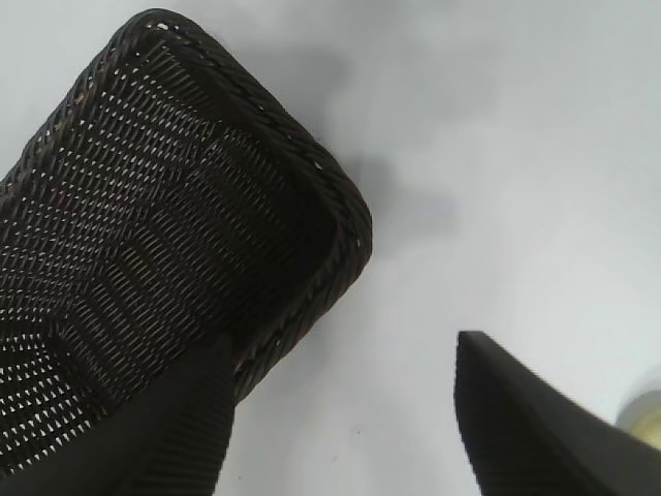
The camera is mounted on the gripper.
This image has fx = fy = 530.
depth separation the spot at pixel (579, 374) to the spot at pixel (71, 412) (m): 0.063
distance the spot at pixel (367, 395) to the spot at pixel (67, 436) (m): 0.190
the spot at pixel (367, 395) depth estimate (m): 0.318
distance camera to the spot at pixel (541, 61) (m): 0.307
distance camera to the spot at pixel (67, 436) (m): 0.338
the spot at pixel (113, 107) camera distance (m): 0.311
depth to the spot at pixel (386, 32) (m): 0.334
